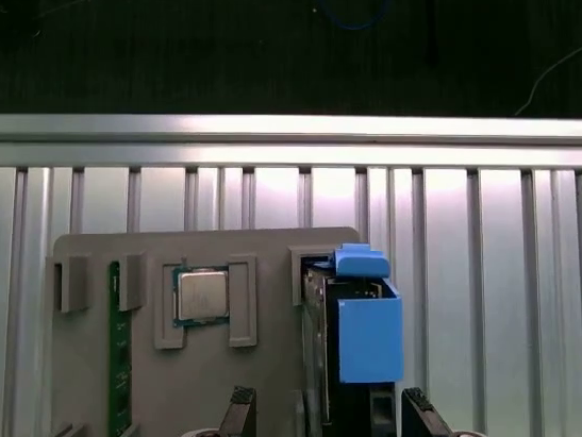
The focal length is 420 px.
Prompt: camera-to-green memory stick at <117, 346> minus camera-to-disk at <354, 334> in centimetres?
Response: ~12.7 centimeters

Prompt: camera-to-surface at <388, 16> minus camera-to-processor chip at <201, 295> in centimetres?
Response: ~86.0 centimeters

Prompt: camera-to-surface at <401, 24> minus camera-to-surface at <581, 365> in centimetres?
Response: ~84.6 centimeters

